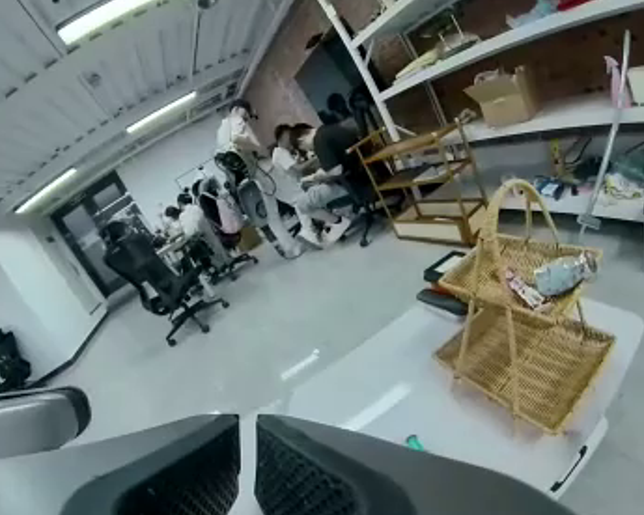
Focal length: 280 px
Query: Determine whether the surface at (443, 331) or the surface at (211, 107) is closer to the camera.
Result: From the camera's viewpoint, the closer of the surface at (443, 331) and the surface at (211, 107) is the surface at (443, 331).
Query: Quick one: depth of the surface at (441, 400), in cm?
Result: Judging by eye, the surface at (441, 400) is 49 cm from the camera.
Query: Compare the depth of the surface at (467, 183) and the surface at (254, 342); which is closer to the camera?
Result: Weighing the surface at (467, 183) against the surface at (254, 342) for camera distance, the nearer is the surface at (254, 342).
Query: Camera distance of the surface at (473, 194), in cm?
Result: The surface at (473, 194) is at a depth of 187 cm.
